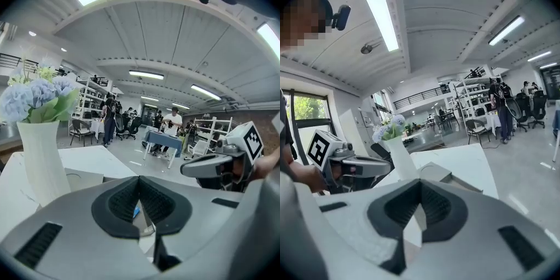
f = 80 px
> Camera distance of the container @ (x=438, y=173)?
385 mm.
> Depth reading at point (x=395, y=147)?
340 mm.
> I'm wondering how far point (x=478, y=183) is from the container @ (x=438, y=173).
186 mm.
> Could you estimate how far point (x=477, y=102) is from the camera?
2322 mm.
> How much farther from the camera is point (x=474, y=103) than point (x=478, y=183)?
2048 mm.
